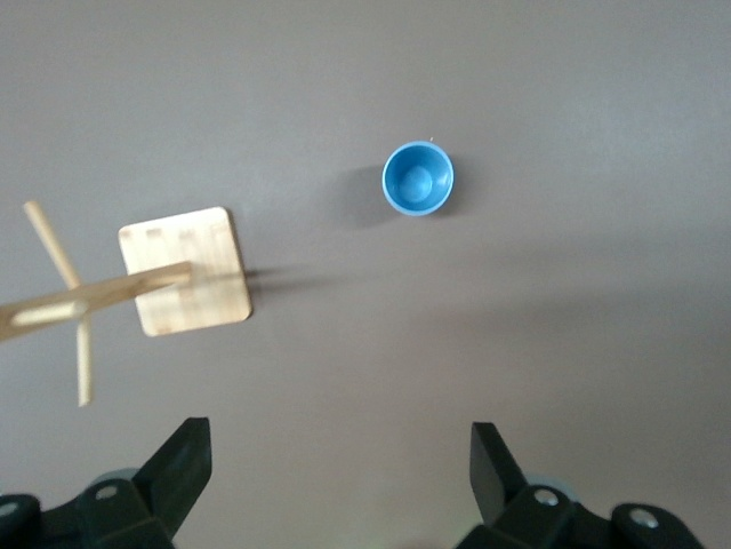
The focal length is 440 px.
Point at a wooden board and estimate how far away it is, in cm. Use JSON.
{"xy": [197, 237], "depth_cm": 61.3}
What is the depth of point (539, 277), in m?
0.60
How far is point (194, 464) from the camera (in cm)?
14.0
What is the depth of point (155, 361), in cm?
65.6
